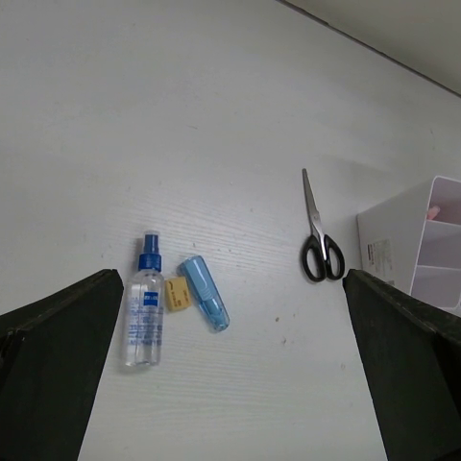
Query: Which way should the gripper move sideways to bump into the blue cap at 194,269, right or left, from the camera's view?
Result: left
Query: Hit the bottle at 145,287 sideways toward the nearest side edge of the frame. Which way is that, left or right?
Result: left
